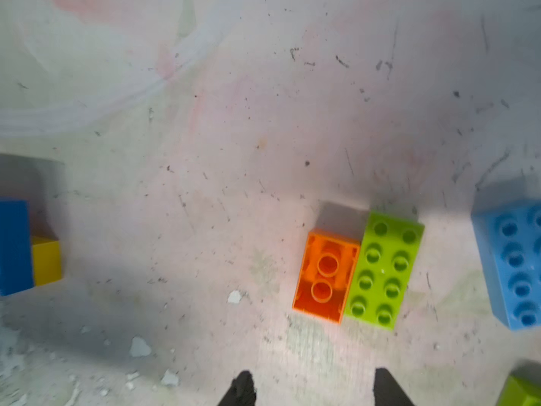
Input: In the camera image, the blue studded plastic brick at column 515, row 230 is absent from which side of the green brick at column 391, row 241: right or left?
A: right
B: left
Output: B
Input: Two claims: the blue studded plastic brick at column 515, row 230 is to the left of the green brick at column 391, row 241, or the blue studded plastic brick at column 515, row 230 is to the right of the green brick at column 391, row 241, from the camera's view. Which direction appears in the true claim: right or left?
A: left
B: right
Output: B
Input: Turning the picture 90 degrees anticlockwise into portrait, which half would hold the yellow brick at column 46, row 247, the bottom or top?
A: top
B: bottom
Output: B
Input: Was the camera aimed too far left to have the yellow brick at column 46, row 247 centred?
A: no
B: yes
Output: A
